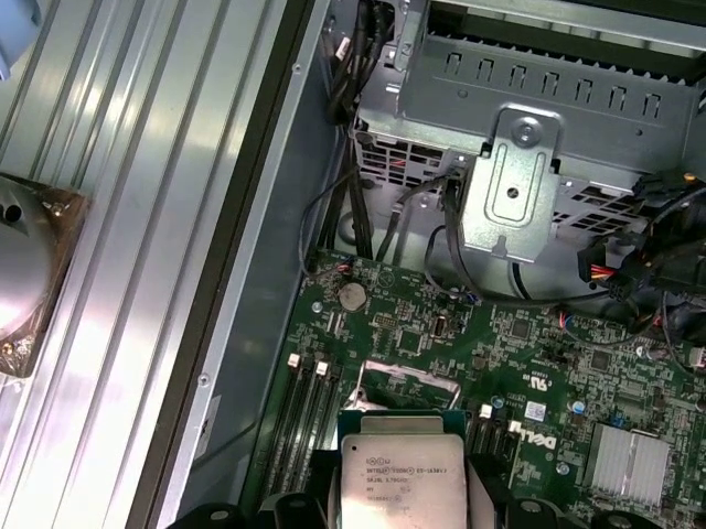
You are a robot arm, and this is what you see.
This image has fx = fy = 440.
If I'm looking through this camera, how far away is the spot at x=56, y=276, in meters? Tell me briefly. -> Estimated at 0.359 meters.
Can you tell me whether the spot at x=333, y=324 or the spot at x=355, y=461 is closer to the camera? Tell me briefly. -> The spot at x=355, y=461 is nearer.
What is the distance between the camera and the spot at x=364, y=355, in meters? Tell me briefly. -> Looks like 0.318 meters.
What depth does the camera see the spot at x=27, y=274 at, in meters? Tell me briefly. -> Approximately 0.345 meters.
For this image, determine the depth of the spot at x=481, y=410. (Unit: meters) Tell me briefly. -> Its depth is about 0.308 meters.
Estimate how far from the lens the spot at x=400, y=205 is. (Unit: meters) Tell me briefly. -> It's roughly 0.338 meters from the lens.
